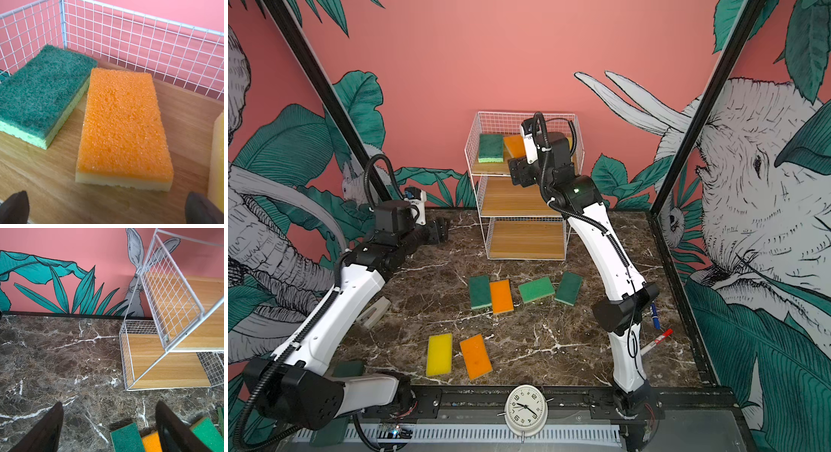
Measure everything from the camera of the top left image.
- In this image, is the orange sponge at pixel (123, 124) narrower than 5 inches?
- yes
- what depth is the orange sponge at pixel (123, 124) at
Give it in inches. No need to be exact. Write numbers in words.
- six inches
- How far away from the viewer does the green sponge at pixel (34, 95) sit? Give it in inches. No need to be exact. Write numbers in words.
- seven inches
